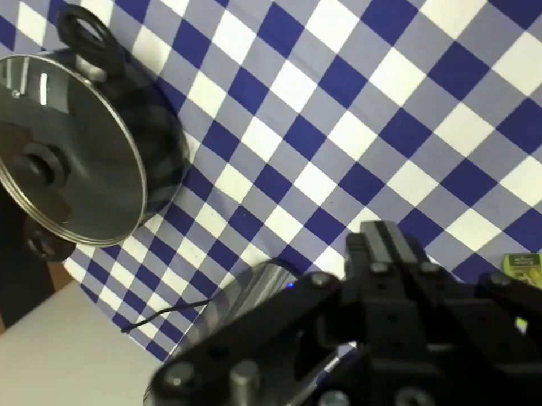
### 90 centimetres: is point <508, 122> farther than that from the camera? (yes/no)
No.

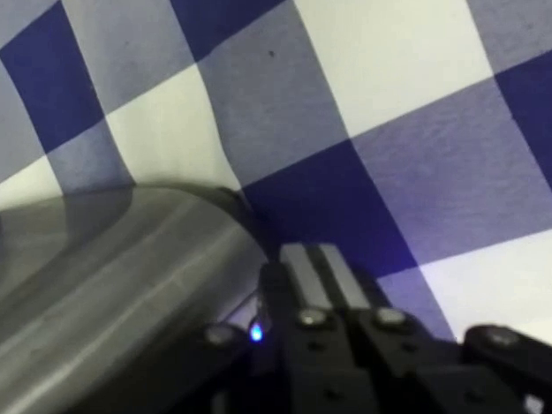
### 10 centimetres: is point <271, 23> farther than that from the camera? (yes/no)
Yes.

